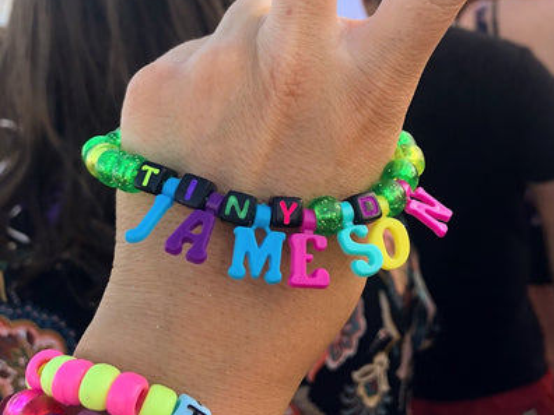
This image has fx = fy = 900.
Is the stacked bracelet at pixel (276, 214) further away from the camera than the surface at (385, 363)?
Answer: No.
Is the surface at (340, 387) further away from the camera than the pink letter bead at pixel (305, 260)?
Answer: Yes.
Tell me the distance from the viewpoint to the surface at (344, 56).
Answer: 19.6 cm.
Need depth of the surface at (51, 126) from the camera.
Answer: 27.2 cm.
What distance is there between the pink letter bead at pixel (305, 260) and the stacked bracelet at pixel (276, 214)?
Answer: 1.3 cm.
